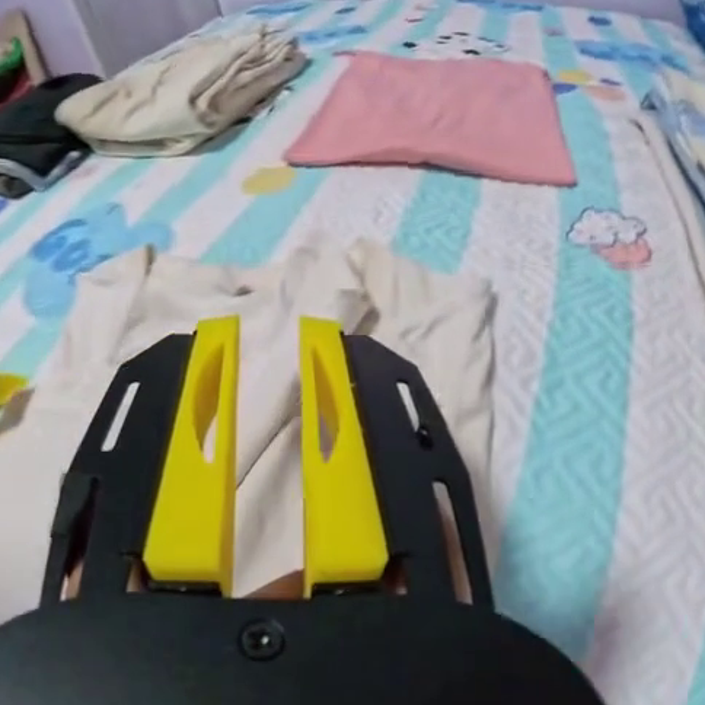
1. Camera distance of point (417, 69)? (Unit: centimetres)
54.1 cm.
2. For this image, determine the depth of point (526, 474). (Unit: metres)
0.229 m.
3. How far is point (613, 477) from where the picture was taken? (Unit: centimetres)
21.9 cm.
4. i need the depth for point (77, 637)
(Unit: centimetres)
3.9 cm.
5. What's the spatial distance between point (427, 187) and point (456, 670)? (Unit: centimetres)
40.8 cm.
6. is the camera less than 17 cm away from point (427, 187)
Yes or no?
No.
